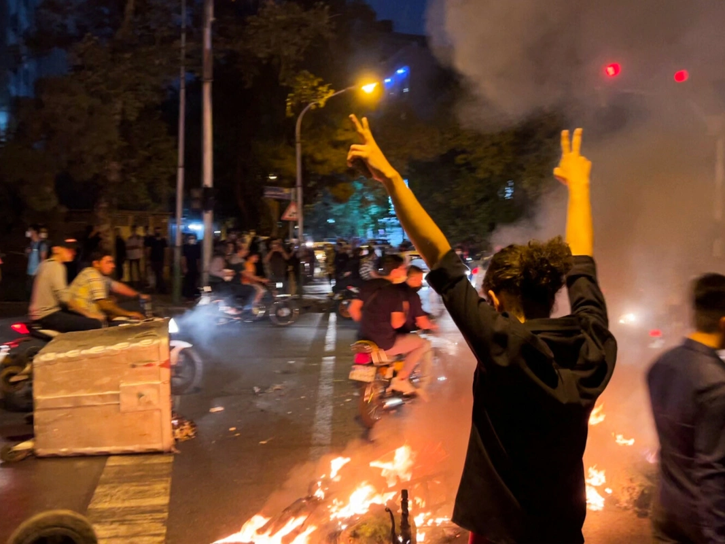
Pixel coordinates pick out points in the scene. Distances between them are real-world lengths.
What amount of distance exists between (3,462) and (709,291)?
5.12 m

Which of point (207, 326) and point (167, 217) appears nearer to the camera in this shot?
point (207, 326)

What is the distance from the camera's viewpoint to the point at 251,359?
910 cm

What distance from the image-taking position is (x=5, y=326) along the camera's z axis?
1135cm

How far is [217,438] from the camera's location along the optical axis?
580 centimetres

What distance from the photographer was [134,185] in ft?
64.8

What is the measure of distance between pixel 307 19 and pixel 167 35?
3354 millimetres

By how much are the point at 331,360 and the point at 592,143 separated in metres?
4.34

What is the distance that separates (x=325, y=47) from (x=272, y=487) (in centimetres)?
1812

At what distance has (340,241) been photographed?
21.1 meters

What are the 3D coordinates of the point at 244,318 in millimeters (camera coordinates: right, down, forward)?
(-2203, 868, 12515)

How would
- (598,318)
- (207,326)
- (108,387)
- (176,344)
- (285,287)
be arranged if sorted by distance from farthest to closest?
(285,287) > (207,326) > (176,344) > (108,387) > (598,318)

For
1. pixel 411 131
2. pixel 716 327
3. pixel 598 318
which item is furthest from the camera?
pixel 411 131

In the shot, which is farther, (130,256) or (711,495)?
(130,256)

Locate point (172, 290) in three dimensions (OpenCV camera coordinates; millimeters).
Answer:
(-4395, 434, 15605)

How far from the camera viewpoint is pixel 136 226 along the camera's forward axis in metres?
20.9

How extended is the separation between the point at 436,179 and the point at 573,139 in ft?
76.9

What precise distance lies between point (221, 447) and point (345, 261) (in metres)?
8.97

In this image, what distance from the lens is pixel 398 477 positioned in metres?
4.42

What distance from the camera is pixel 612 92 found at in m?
7.07

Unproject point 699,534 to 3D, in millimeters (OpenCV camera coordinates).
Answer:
(1077, 837, 2111)

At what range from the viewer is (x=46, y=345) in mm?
5344

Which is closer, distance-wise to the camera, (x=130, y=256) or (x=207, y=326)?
(x=207, y=326)
